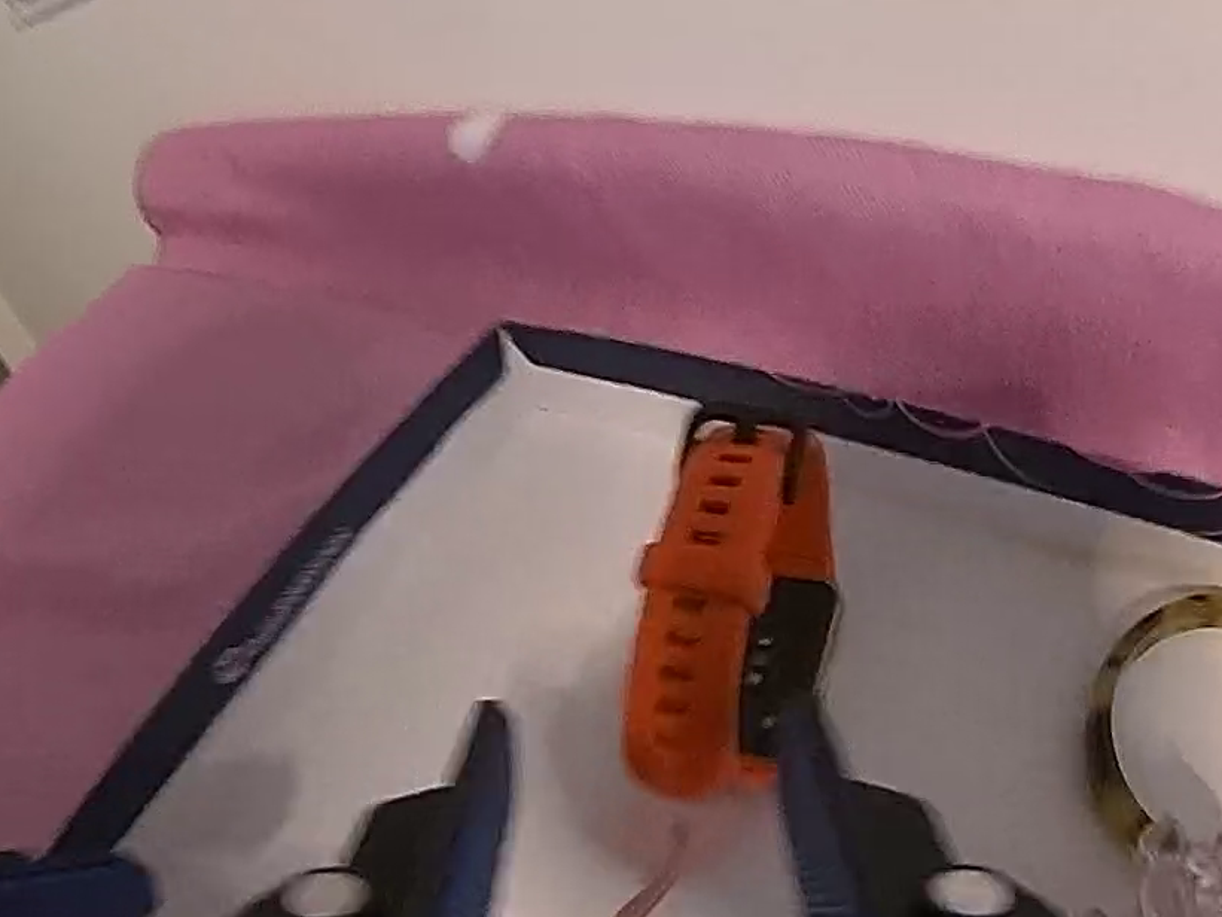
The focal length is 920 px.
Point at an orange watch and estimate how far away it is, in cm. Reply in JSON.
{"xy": [737, 569], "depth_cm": 13.0}
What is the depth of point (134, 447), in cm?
30.4
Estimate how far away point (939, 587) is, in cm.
18.5
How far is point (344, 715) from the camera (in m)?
0.197
